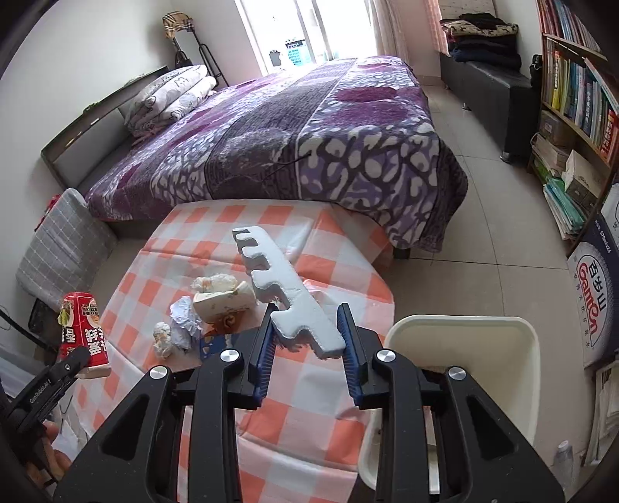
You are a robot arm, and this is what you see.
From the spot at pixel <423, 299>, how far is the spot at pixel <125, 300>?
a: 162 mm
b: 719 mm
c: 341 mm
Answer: b
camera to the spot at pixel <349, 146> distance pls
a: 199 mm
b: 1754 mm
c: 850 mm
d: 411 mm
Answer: d
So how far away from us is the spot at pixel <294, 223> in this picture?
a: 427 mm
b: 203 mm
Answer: a
